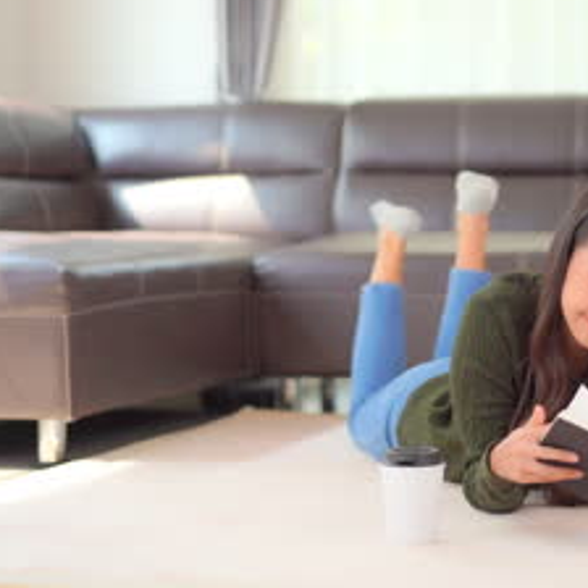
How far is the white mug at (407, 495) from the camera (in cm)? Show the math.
Opposite edges: (409, 446), (409, 544)
True span ≈ 12.7 cm
Apparent span = 544 - 446 = 98 px
Focal length ≈ 1520 px
Depth = focal length × true span / apparent span = 1520 × 12.7 / 98 = 197.0 cm
